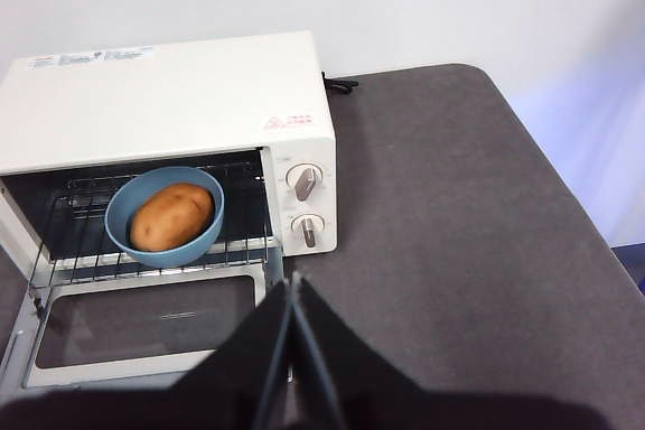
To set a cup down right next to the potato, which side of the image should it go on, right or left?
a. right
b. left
b. left
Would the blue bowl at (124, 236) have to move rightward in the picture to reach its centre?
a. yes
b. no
a. yes
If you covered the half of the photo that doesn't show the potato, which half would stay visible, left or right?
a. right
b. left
b. left
